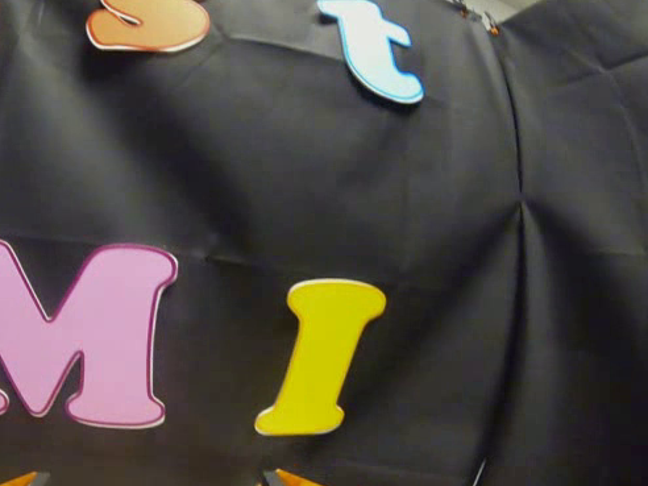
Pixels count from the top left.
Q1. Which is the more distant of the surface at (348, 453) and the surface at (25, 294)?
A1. The surface at (348, 453).

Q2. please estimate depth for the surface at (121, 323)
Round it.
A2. Roughly 20 in.

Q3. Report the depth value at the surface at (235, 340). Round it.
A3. Roughly 23 in.

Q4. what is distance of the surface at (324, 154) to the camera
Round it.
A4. Roughly 26 in.

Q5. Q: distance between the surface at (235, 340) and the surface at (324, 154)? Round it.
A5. Roughly 14 in.

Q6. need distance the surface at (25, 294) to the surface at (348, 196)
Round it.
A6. Roughly 20 in.

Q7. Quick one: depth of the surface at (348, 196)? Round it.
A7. Roughly 26 in.

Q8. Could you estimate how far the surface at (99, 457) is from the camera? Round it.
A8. Roughly 19 in.

